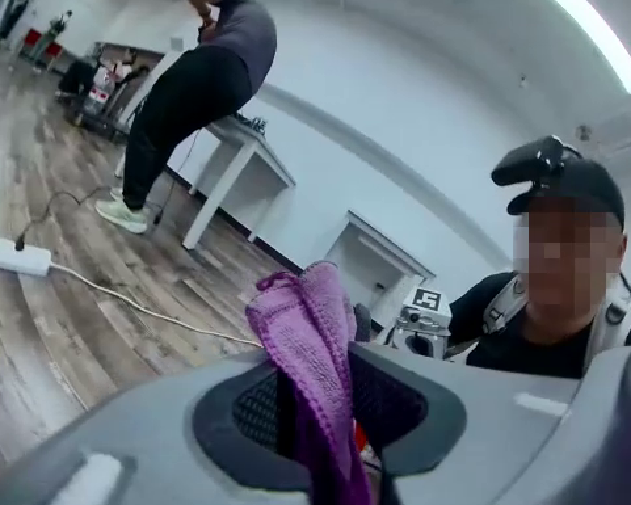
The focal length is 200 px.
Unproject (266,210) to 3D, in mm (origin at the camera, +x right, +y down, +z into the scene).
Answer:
(-487, -420, 1927)

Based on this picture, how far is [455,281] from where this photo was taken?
1.769 m

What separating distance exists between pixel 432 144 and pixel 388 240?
3.891 feet

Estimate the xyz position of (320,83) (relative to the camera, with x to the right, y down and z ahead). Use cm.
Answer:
(4.0, -171.2, 162.2)

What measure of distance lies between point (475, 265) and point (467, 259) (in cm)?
13.0

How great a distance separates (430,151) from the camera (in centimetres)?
160.0

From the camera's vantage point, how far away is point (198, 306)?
2.423ft

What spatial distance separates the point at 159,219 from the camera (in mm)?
1034

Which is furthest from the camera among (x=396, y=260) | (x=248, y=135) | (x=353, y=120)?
(x=353, y=120)

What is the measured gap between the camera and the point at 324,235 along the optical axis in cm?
188.6

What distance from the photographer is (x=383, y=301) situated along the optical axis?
1.824 meters

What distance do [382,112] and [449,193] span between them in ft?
3.357

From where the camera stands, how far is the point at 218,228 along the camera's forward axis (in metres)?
1.670

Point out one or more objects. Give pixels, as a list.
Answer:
- cloth (322, 388)

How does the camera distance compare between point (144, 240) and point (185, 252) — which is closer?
point (144, 240)

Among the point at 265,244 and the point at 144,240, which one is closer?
the point at 144,240

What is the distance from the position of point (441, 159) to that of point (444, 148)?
0.122m

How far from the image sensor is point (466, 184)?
1.597m
